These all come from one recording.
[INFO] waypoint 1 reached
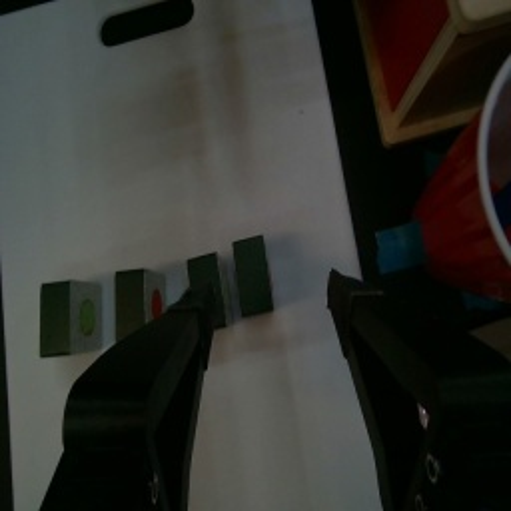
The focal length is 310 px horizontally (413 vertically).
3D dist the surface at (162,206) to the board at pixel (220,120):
0.066 meters
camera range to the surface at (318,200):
0.229 meters
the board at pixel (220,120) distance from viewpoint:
0.240 meters
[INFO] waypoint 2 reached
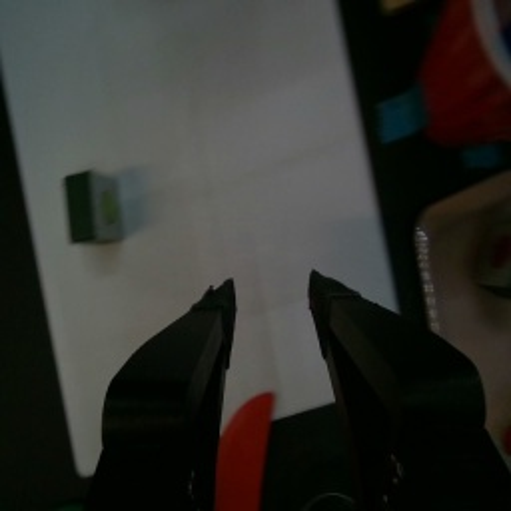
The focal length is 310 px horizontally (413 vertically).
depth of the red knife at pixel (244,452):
0.249 meters
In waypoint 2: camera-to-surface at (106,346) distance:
0.257 meters
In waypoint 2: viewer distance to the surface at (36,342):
0.269 meters
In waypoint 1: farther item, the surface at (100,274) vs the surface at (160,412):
The surface at (100,274)
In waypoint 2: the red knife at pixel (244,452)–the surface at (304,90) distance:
0.215 meters
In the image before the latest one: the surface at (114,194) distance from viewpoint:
0.239 meters
